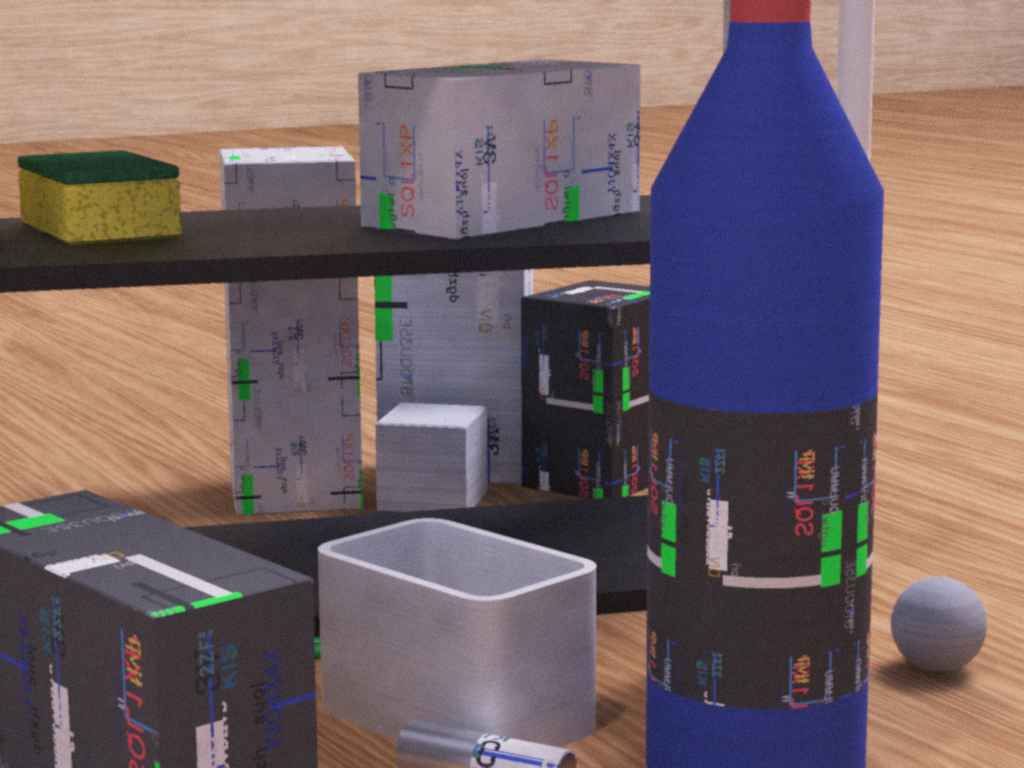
(1) Say the depth of the box located at column 292, row 350.
Solution: 47.1 in
(2) Which of the point at column 371, row 416 or the point at column 409, row 446 is the shorter distance from the camera?
Solution: the point at column 409, row 446
(3) please estimate depth for the point at column 441, row 667
Solution: 33.4 in
(4) Does the block located at column 431, row 457 appear closer to the camera than the point at column 351, row 265 in this picture?
Solution: no
(5) whether the point at column 814, row 384 is farther from the viewer than the point at column 979, row 529
Solution: no
(6) the depth at the point at column 404, row 194?
Solution: 40.5 in
